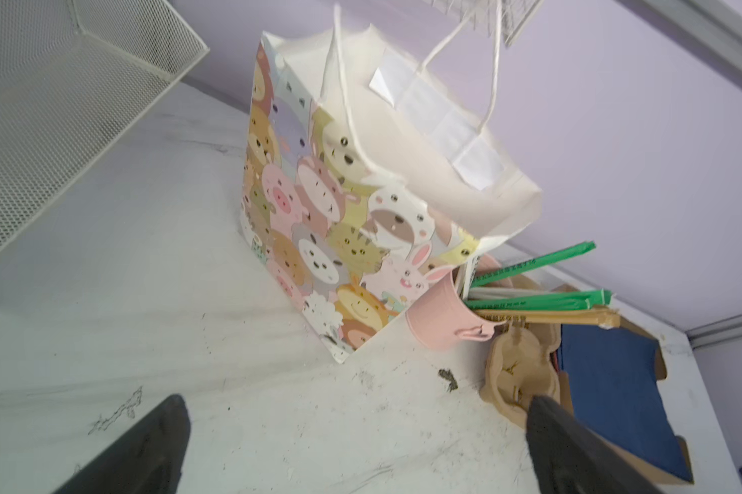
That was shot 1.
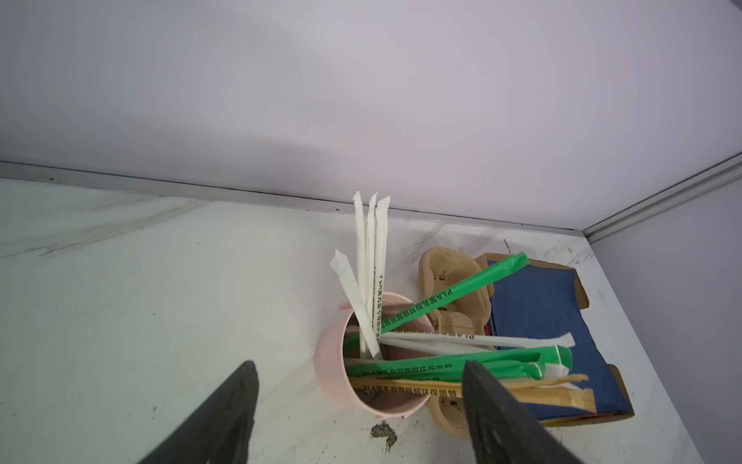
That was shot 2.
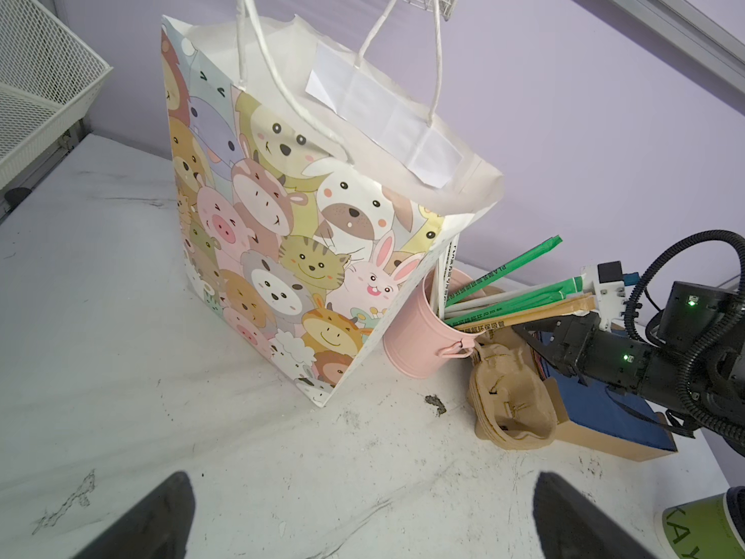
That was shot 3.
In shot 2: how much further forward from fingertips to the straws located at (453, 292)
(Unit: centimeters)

11.8

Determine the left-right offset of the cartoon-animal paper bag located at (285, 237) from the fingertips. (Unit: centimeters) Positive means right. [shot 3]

-5.5

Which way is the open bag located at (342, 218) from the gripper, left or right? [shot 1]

left

